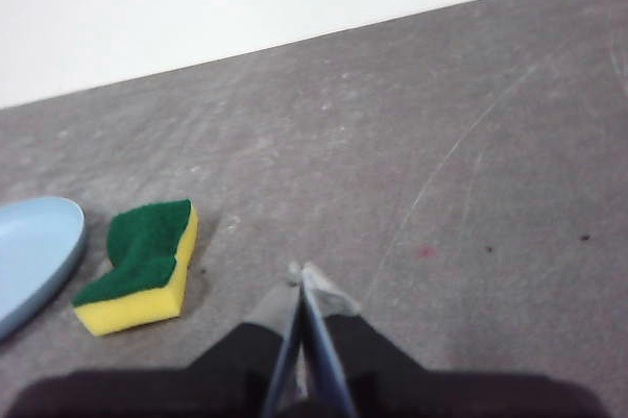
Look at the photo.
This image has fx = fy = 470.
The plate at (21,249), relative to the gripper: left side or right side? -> Easy: left.
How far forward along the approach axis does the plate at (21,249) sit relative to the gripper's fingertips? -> 27.3 cm along the approach axis.
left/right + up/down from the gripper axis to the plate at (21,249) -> Move the gripper 25.9 cm to the left and 13.9 cm down.
